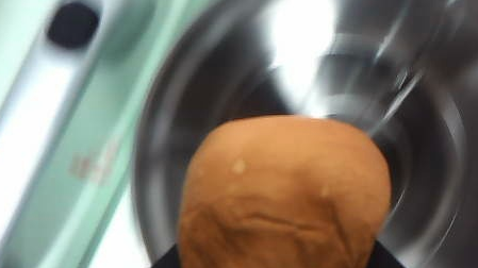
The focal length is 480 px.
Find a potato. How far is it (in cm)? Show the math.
Location: (281, 220)
Edge pixels: (179, 253), (369, 253)
Size in pixels = 369 - 179 = 190 px
Physical size ≈ 3.6 cm
Distance from the camera = focal length × physical size / size in pixels = 480 × 3.6 / 190 = 9.1 cm
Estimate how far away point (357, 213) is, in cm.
9.0
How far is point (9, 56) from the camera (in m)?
0.203
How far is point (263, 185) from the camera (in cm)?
9.2
